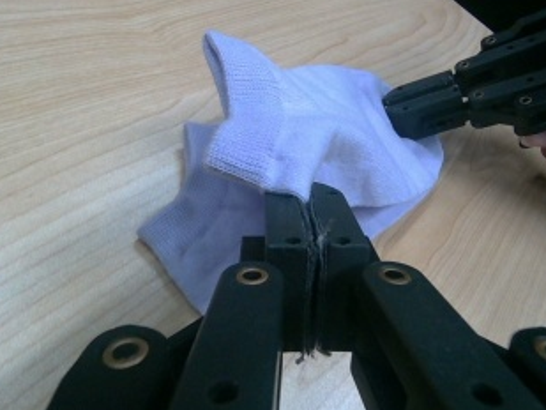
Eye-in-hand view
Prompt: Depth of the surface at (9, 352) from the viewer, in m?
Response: 0.110

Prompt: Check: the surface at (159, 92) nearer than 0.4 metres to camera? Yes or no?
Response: Yes.

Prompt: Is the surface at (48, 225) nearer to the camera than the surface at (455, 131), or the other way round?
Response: surface at (48, 225)

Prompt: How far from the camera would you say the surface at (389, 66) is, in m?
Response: 0.286

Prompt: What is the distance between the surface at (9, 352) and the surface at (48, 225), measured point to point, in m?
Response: 0.043

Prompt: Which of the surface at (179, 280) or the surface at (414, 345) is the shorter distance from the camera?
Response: surface at (414, 345)

